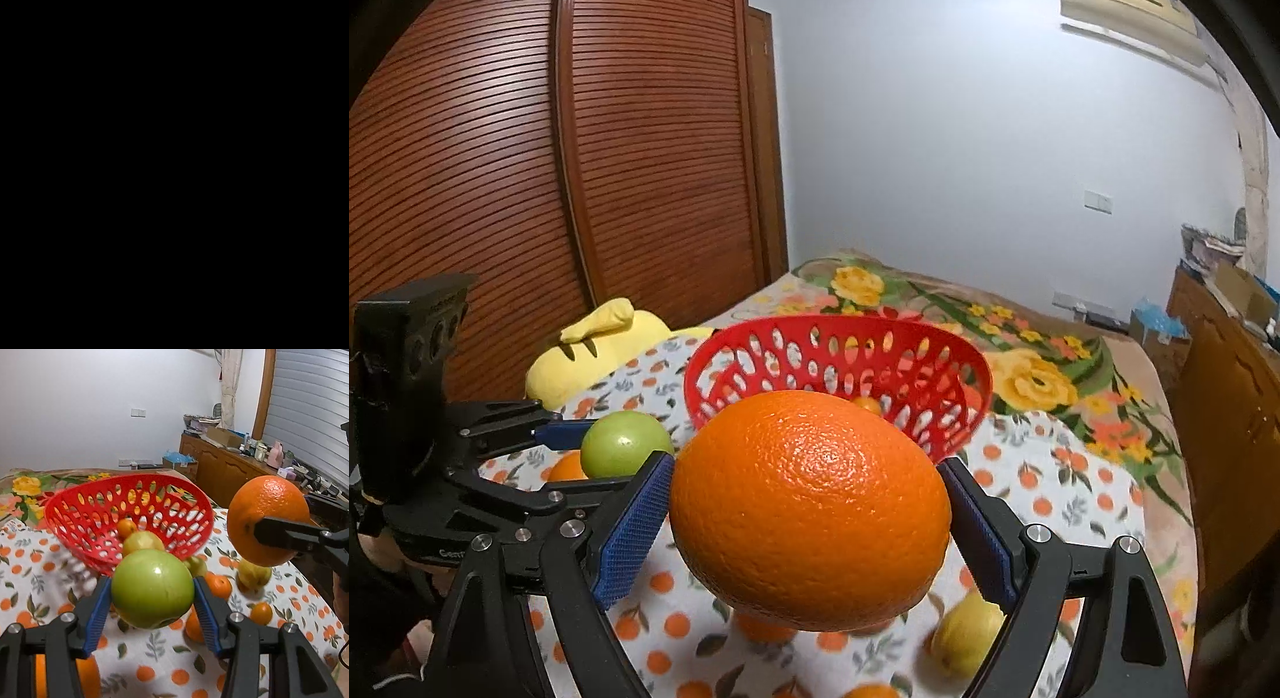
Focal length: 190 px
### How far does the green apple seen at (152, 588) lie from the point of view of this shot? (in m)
0.092 metres

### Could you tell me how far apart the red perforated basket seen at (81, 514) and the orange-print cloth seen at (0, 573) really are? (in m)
0.180 metres

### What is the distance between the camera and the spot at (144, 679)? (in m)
0.153 metres

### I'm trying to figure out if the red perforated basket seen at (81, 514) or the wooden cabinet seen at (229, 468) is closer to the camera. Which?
The red perforated basket

